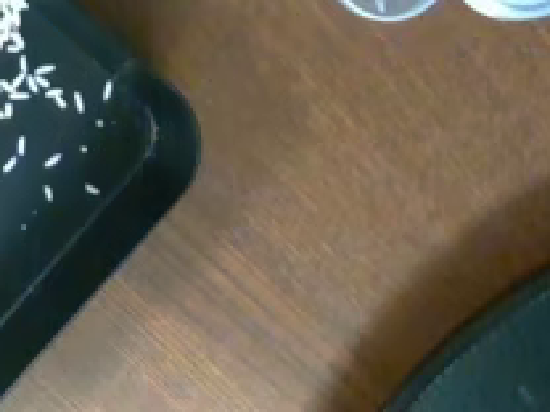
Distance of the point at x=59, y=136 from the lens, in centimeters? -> 30.6
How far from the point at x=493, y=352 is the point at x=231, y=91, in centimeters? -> 15.2
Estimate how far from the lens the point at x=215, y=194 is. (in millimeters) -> 330
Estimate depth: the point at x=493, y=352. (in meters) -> 0.369
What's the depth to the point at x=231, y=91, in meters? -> 0.323
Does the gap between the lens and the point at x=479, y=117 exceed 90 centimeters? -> no
